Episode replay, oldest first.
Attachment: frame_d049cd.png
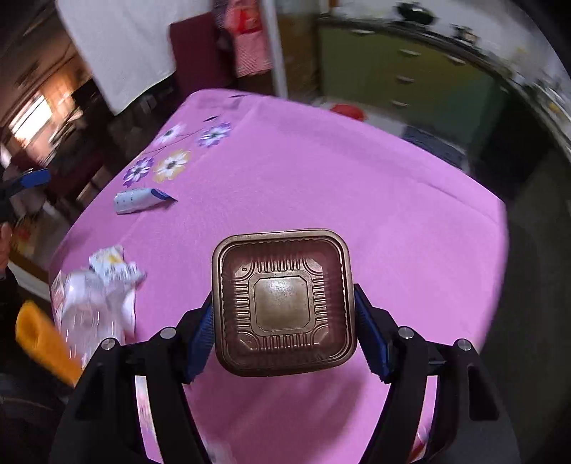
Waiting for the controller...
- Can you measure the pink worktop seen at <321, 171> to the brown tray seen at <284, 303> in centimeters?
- about 18.8cm
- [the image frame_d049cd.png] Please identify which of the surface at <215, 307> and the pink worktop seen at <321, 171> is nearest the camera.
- the surface at <215, 307>
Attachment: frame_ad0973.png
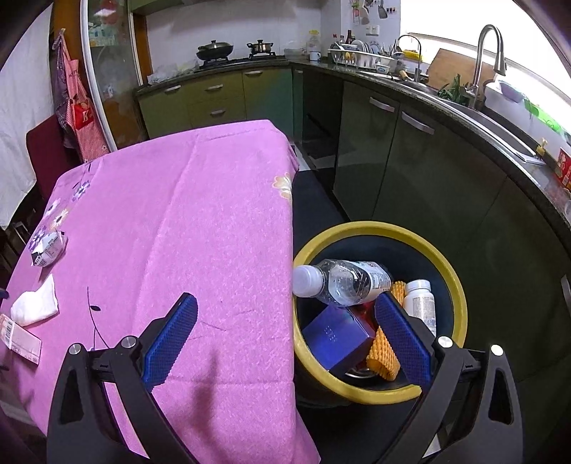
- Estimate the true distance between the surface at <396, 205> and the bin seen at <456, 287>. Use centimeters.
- about 52.9cm
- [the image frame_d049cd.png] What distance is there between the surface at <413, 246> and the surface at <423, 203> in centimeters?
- about 5.6cm
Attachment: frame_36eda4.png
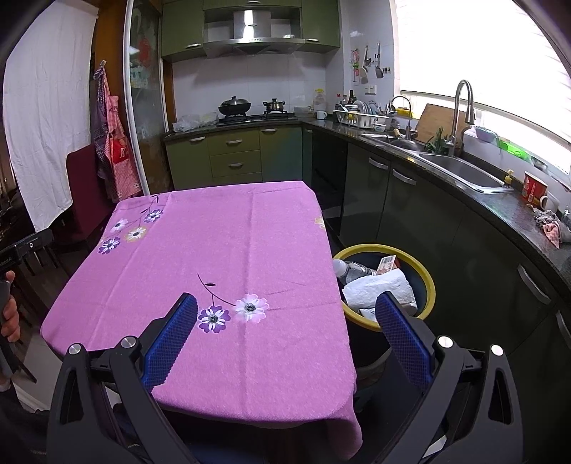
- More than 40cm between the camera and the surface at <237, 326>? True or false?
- false
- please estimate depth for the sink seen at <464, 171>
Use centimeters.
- about 73.6cm
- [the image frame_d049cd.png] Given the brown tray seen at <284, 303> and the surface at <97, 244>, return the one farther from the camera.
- the surface at <97, 244>
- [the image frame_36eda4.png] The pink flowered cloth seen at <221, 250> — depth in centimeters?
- about 40.7cm
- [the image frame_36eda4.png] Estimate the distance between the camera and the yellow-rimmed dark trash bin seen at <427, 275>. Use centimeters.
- about 38.4cm
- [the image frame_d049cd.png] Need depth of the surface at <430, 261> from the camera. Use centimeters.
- about 18.2cm
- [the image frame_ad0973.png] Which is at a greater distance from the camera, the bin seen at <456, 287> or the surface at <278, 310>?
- the bin seen at <456, 287>
